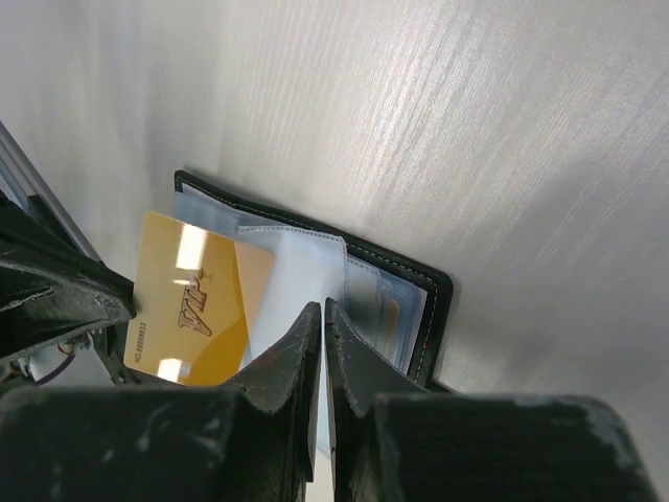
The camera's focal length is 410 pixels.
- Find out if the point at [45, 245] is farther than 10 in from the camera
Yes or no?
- no
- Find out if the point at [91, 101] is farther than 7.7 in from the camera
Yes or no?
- yes
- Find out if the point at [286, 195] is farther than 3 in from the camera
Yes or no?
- yes
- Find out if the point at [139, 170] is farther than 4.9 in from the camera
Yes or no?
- yes
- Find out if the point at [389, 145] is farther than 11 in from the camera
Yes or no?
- no
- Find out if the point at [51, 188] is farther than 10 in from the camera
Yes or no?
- yes
